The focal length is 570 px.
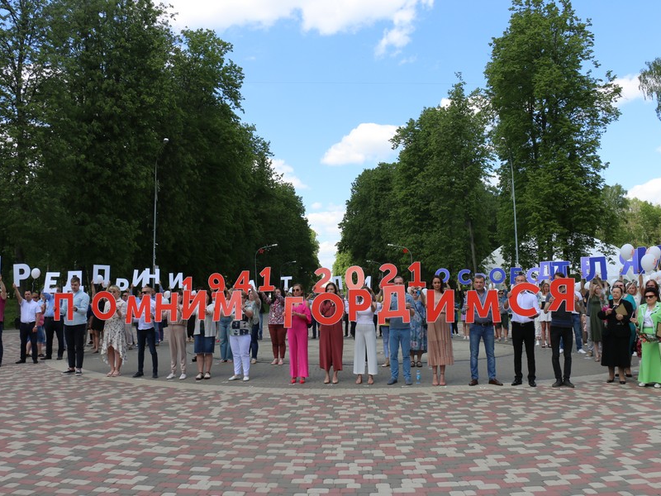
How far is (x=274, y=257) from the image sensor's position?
6789cm

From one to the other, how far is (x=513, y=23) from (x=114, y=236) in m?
25.0

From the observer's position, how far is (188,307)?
1214 cm

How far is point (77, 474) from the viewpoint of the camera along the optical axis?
5.56 m

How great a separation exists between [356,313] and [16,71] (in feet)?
79.7

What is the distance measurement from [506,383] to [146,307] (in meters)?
7.47

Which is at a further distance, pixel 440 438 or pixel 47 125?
pixel 47 125

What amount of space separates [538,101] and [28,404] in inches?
1158

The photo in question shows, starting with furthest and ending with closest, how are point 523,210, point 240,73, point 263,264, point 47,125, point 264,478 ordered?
point 263,264 > point 240,73 > point 523,210 > point 47,125 > point 264,478

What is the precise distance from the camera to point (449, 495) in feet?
15.9

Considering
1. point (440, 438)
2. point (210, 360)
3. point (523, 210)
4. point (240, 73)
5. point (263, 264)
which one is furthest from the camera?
point (263, 264)

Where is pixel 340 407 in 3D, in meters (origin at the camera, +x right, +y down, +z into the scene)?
(0.16, 2.45, 8.82)

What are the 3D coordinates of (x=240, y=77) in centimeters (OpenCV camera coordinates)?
(-657, -1251, 4205)

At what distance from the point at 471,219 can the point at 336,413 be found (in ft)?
126

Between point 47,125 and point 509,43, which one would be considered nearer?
point 47,125

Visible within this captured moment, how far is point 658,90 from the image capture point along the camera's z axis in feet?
108

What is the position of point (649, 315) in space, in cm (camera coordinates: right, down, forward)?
(569, 120, 1015)

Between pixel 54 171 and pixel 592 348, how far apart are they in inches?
958

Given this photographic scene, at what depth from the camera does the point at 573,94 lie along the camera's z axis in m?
30.6

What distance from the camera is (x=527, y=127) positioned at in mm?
32184

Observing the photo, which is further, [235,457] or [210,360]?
[210,360]

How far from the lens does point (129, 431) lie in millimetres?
7331

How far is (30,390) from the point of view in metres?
10.6
